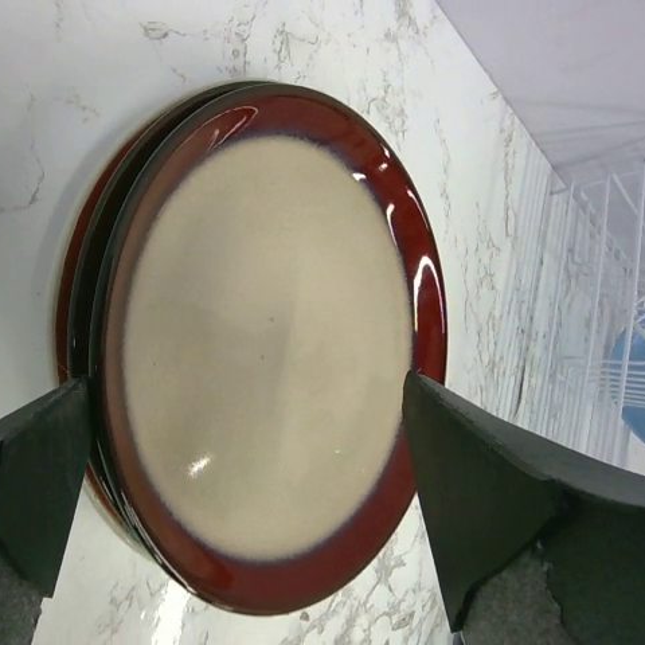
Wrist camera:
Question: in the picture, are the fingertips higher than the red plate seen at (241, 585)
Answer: yep

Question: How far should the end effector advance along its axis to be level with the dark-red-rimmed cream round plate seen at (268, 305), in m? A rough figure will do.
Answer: approx. 0.07 meters

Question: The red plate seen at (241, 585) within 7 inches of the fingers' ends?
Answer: yep

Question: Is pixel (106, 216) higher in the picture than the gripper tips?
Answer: yep

